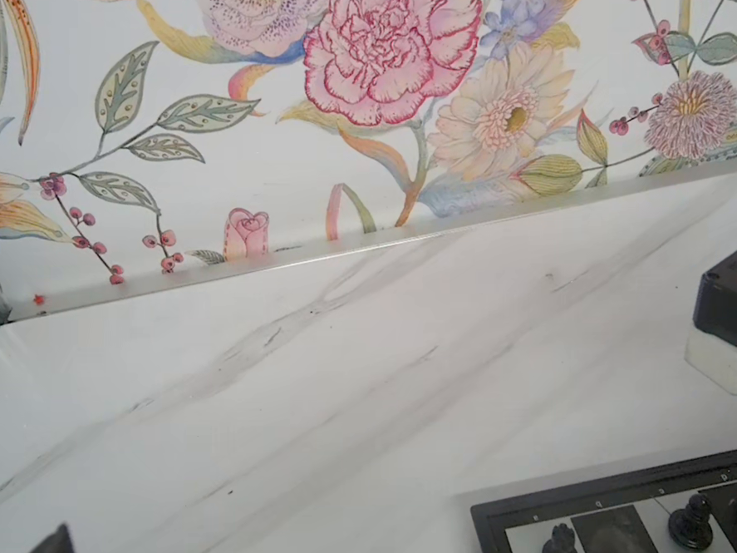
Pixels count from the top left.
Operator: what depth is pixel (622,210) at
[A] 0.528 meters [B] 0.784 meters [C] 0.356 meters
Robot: A
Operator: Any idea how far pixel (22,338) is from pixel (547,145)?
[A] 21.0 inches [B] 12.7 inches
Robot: A
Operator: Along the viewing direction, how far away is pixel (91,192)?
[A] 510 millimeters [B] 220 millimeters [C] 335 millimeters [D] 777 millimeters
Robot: A
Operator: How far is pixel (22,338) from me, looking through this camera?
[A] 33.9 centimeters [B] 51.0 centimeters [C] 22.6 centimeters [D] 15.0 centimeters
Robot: B
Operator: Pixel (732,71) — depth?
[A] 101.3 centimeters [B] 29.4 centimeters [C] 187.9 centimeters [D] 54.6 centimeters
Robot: D
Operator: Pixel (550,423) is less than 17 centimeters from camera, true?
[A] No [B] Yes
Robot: A
